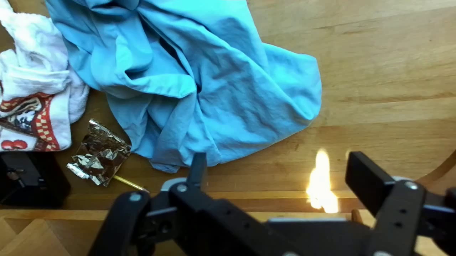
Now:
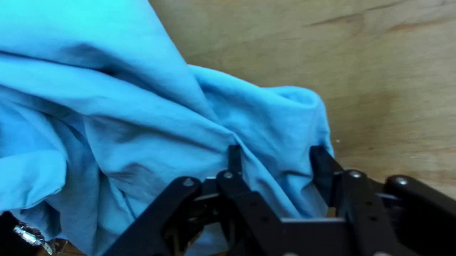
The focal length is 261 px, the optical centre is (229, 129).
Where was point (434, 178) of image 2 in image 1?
[357, 101]
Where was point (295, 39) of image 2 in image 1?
[307, 33]
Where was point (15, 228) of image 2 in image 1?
[69, 164]
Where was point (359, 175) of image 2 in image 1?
on the gripper
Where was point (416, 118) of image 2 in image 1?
[351, 71]
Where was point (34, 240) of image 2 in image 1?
[84, 174]
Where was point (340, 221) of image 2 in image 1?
on the gripper
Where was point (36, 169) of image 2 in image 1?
[182, 81]
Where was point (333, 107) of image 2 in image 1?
[319, 65]
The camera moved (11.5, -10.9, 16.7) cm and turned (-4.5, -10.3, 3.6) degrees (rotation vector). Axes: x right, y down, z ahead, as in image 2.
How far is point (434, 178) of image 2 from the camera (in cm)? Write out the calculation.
Same point in image 1: (357, 101)
Lens distortion: small
Corrected for the turn = (357, 101) rotated by (4.5, 10.3, -3.6) degrees = (421, 65)
Shift in y = 65 − 178 = -113 px
Pixels from centre = 65 − 129 = -64 px
Depth = (focal length × move down − pixels from centre × move ahead) / shift = (261 × (-10.9) − (-64) × 16.7) / (-113) = (-2844.9 − (-1068.8)) / (-113) = -1776.1 / (-113) = 15.7 cm
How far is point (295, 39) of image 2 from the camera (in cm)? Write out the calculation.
Same point in image 1: (307, 33)
Lens distortion: small
Corrected for the turn = (307, 33) rotated by (4.5, 10.3, -3.6) degrees = (358, -6)
Shift in x = 358 − 295 = 63 px
Pixels from centre = 358 − 229 = 129 px
Depth = (focal length × move right − pixels from centre × move ahead) / shift = (261 × 11.5 − 129 × 16.7) / 63 = (3001.5 − 2154.3) / 63 = 847.2 / 63 = 13.4 cm
